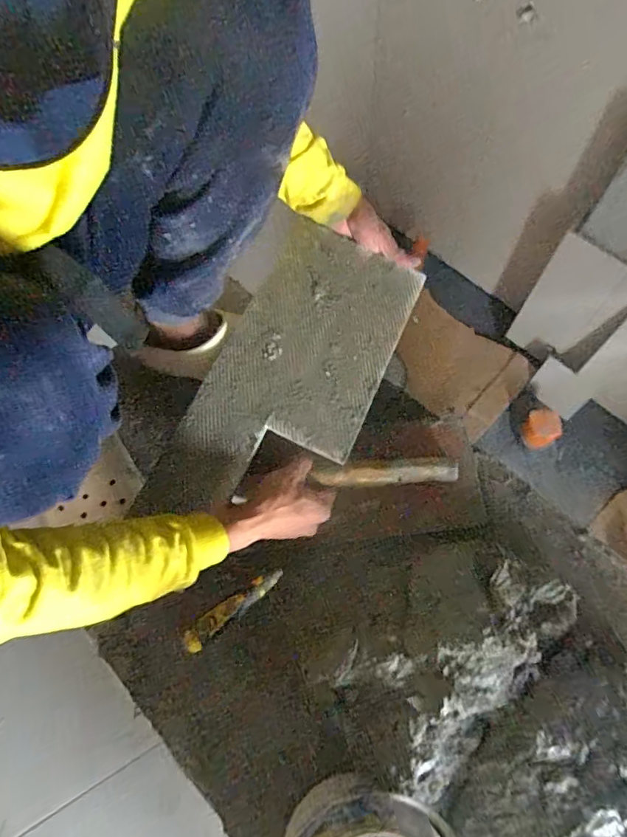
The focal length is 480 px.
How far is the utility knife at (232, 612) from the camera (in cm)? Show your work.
Opposite edges: (186, 652), (281, 570)
Real size parallel to the image plane: about 13.6 cm
Apparent size = sqrt((281 - 186)^2 + (652 - 570)^2) = 125 px
Distance from the camera = focal length * real size / apparent size = 480 * 13.6 / 125 = 52.2 cm
